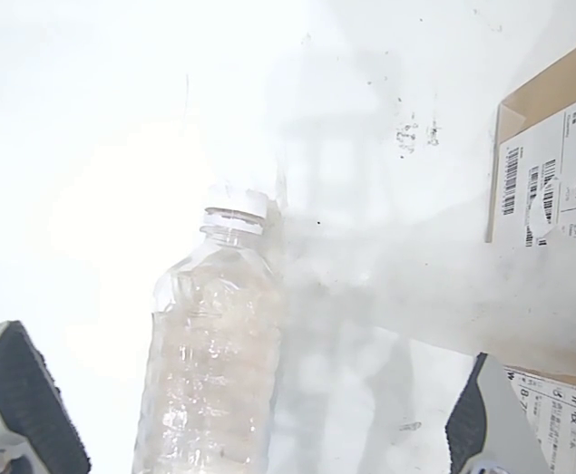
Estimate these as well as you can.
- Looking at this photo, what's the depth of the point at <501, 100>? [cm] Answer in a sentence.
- The picture puts the point at <501, 100> at a depth of 26.1 centimetres.
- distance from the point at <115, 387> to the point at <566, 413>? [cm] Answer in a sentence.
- From the point at <115, 387> to the point at <566, 413> it is 22.4 centimetres.
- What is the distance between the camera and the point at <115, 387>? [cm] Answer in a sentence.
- Seen from the camera, the point at <115, 387> lies at a depth of 23.3 centimetres.
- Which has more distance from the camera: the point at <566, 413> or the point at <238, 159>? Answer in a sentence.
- Of the point at <238, 159> and the point at <566, 413>, the more remote from the camera is the point at <238, 159>.
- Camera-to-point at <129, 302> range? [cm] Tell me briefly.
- The point at <129, 302> is at a depth of 23.7 centimetres.
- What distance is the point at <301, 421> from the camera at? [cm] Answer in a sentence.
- Seen from the camera, the point at <301, 421> lies at a depth of 24.0 centimetres.
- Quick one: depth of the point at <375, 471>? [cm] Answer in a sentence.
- The point at <375, 471> appears at a camera distance of 24.2 centimetres.
